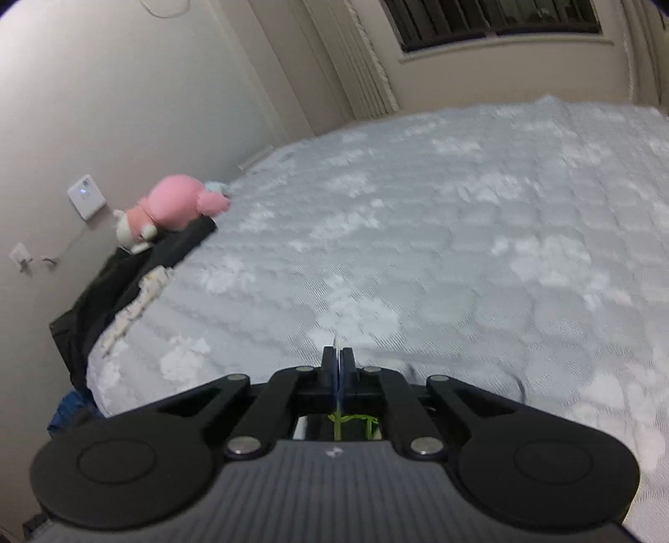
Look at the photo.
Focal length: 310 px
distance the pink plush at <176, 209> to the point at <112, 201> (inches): 16
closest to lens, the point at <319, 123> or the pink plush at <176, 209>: pink plush at <176, 209>
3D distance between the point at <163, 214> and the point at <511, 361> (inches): 46
